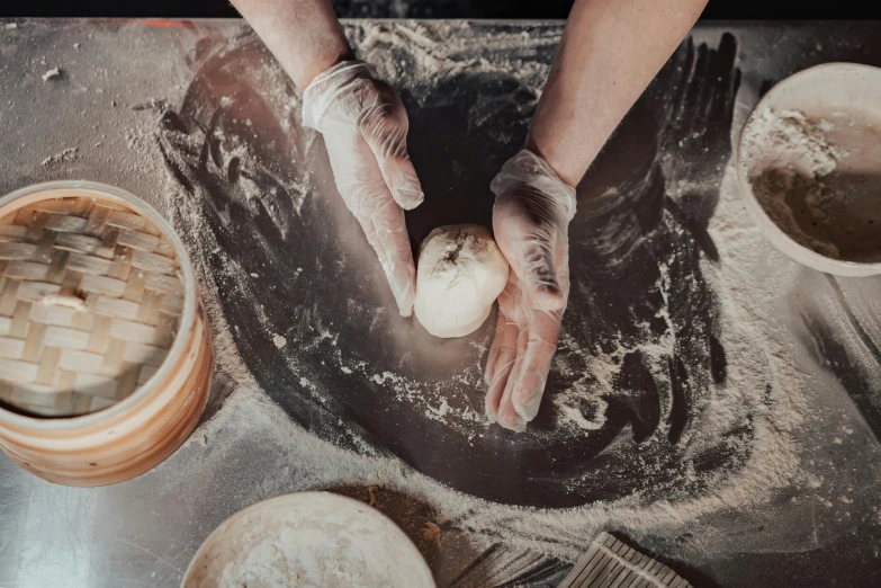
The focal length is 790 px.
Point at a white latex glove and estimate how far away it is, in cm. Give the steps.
Pixel: (528, 285)
Edges: (517, 429), (539, 157)
Apparent size = sqrt((539 - 517)**2 + (429 - 157)**2) = 273 px
Real size ~ 20.7 cm
Distance from the camera = focal length * real size / apparent size = 790 * 20.7 / 273 = 59.9 cm
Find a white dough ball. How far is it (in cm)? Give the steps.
Pixel: (458, 279)
Edges: (442, 336), (473, 224)
Apparent size = sqrt((473 - 442)**2 + (336 - 224)**2) = 116 px
Real size ~ 8.6 cm
Distance from the camera = focal length * real size / apparent size = 790 * 8.6 / 116 = 58.6 cm
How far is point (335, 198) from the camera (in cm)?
66.3
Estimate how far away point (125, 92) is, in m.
0.679
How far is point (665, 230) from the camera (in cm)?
66.5
